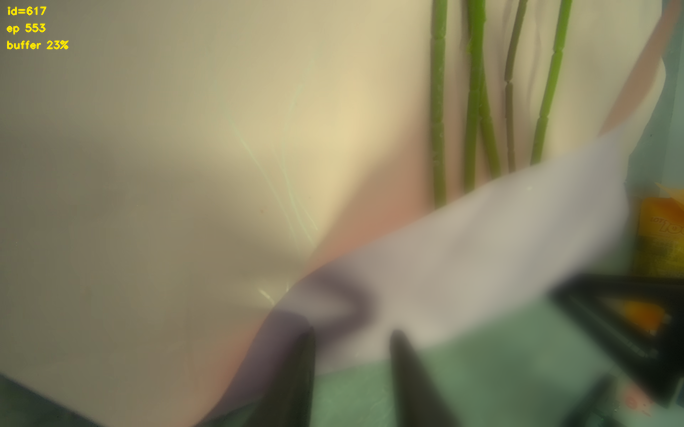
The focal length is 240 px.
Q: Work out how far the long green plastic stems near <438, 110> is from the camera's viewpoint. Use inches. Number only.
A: 4.6
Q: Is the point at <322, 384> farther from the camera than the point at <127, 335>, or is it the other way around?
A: point at <322, 384>
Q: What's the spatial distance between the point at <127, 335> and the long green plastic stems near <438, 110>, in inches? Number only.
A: 5.5
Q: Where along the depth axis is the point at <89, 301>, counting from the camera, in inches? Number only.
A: 2.5
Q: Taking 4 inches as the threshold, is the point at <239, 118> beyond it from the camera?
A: No.
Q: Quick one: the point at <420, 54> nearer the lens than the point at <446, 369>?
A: Yes.
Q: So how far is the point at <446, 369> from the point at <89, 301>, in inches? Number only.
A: 6.6
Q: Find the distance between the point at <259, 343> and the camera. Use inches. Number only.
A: 3.5
